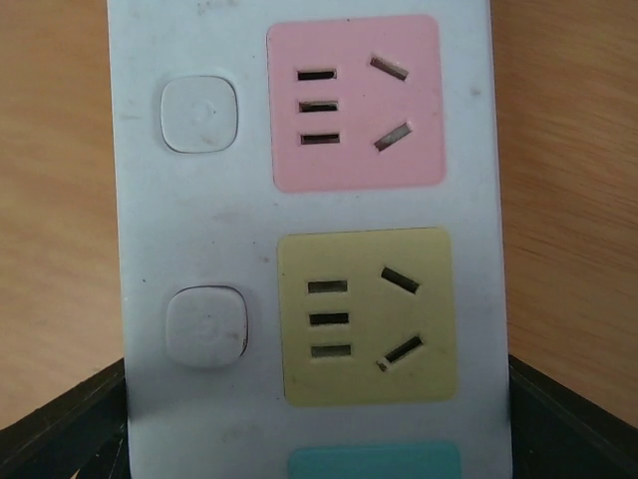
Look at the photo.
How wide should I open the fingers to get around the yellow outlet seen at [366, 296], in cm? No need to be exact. 3 cm.
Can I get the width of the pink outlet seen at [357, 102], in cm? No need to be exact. 3 cm.
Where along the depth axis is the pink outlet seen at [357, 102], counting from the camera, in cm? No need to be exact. 7 cm.
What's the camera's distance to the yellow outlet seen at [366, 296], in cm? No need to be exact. 7 cm.
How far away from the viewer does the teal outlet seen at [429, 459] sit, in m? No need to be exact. 0.07 m.
